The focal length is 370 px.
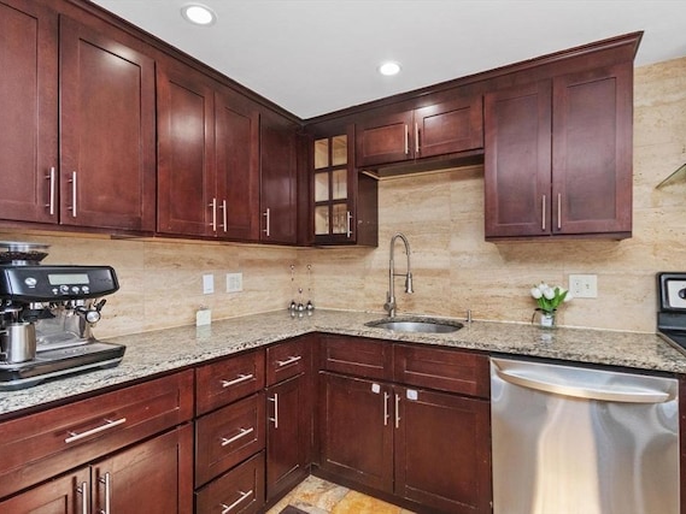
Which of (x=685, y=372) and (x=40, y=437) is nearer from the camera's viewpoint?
(x=40, y=437)

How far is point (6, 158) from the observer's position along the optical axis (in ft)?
4.19

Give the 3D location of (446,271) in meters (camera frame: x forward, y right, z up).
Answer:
(2.46, 0.70, -0.10)

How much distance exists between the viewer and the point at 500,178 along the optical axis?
199 cm

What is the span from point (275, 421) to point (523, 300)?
158 centimetres

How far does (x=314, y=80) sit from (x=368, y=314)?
160cm

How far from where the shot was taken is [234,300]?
2550mm

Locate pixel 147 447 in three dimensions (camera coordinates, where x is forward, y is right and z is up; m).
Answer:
(1.38, -0.72, -0.70)

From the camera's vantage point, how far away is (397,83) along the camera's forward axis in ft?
7.03

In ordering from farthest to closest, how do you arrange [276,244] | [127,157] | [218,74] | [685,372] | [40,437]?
[276,244], [218,74], [127,157], [685,372], [40,437]

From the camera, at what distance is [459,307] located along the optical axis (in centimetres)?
240

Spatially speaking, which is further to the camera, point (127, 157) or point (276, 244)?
point (276, 244)

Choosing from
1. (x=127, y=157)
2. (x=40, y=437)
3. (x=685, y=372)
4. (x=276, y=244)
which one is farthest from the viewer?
(x=276, y=244)

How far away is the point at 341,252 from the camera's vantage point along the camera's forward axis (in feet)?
9.59

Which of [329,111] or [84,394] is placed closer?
[84,394]

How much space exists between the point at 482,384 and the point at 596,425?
1.51 feet

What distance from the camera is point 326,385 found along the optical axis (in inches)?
86.8

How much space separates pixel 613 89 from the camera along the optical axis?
173 centimetres

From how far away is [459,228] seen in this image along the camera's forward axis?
7.91 ft

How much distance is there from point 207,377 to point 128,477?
42 centimetres

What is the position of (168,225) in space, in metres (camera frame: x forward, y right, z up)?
(1.79, -0.83, 0.15)

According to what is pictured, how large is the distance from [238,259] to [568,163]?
6.81 feet

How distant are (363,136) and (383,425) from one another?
177 centimetres
